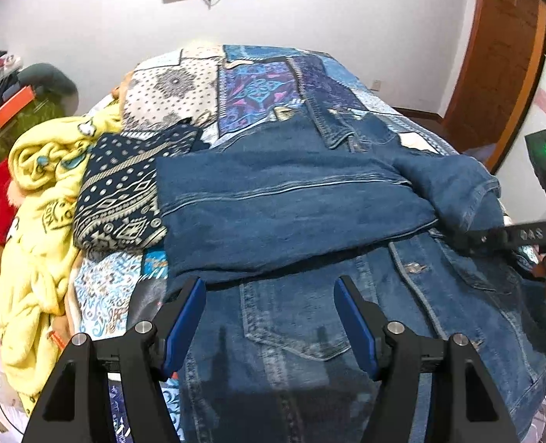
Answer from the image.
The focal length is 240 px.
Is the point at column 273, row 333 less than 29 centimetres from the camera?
Yes

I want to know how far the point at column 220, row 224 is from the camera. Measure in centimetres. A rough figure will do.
23 centimetres from the camera.

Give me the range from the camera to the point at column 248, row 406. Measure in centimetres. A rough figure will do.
About 12 centimetres from the camera.

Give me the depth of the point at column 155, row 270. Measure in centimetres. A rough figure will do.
Roughly 25 centimetres.

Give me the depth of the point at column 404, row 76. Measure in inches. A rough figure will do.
Somewhere near 56 inches.

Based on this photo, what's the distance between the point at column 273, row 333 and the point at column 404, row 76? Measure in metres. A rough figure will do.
Straight line: 2.05 metres.

